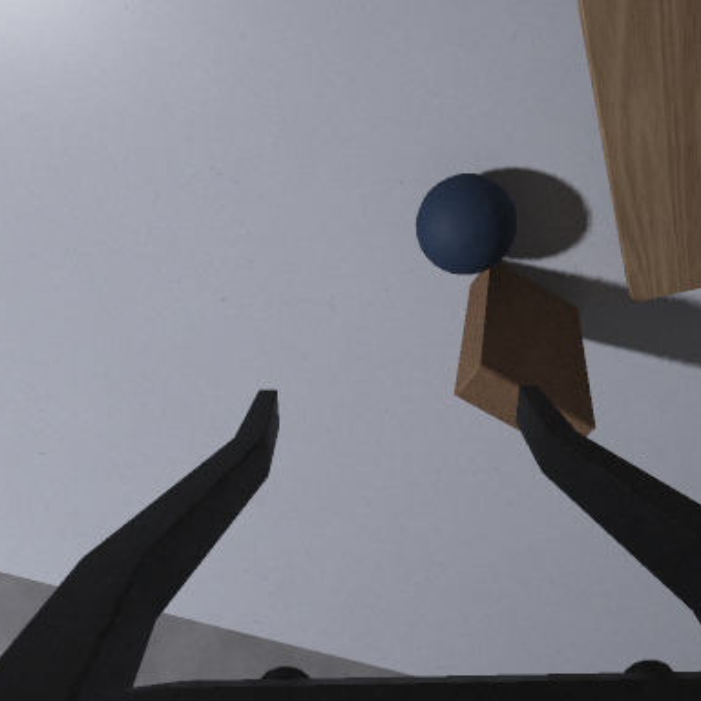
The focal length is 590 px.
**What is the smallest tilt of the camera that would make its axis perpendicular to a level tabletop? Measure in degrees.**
37

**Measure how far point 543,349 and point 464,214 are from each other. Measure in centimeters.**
5.9

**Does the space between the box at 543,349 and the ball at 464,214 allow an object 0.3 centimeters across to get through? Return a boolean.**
true

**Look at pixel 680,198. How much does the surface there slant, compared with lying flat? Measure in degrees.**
22

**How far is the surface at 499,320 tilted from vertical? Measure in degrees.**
0

